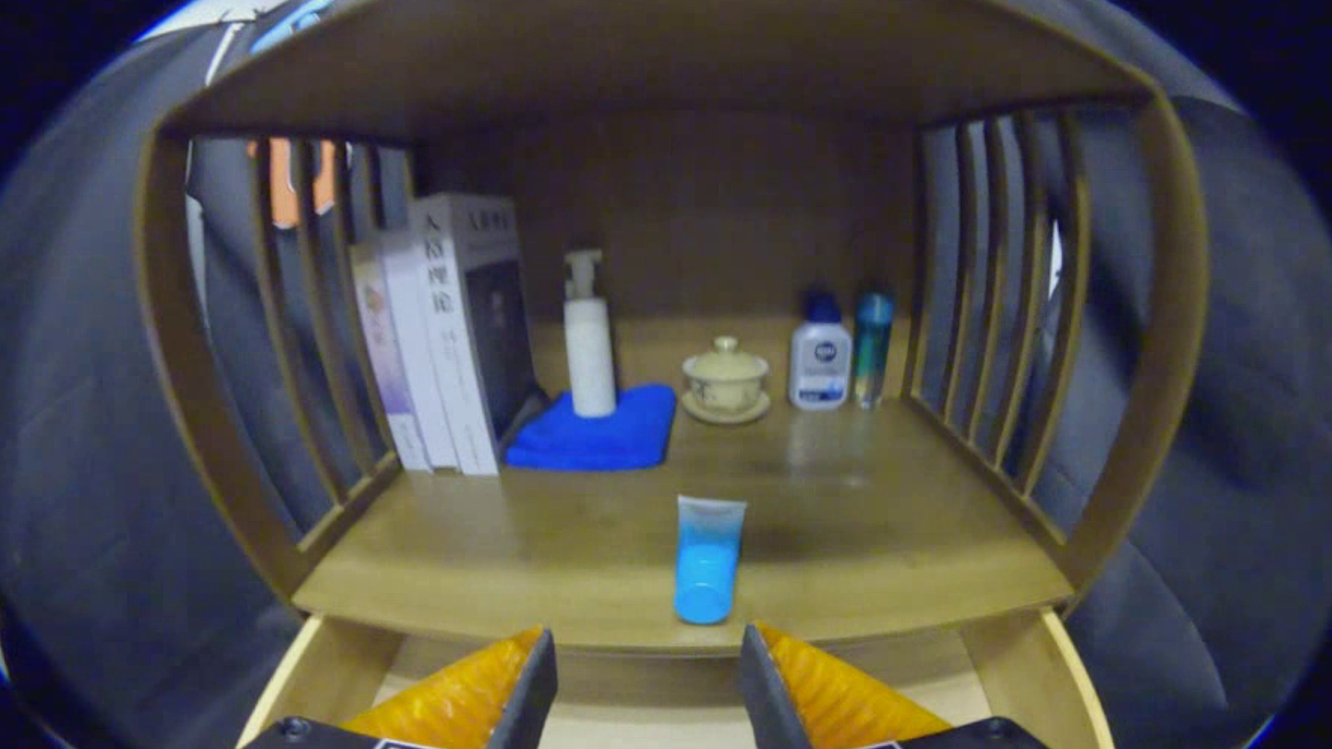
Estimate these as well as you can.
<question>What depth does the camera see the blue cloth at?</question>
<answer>about 43.4 centimetres</answer>
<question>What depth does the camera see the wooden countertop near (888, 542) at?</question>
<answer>about 29.2 centimetres</answer>
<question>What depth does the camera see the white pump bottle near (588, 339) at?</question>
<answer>about 46.4 centimetres</answer>
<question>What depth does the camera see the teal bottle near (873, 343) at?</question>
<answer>about 47.4 centimetres</answer>
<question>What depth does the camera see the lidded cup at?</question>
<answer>about 44.3 centimetres</answer>
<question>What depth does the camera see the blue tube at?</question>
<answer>about 25.5 centimetres</answer>
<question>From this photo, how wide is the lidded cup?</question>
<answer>about 7.9 centimetres</answer>
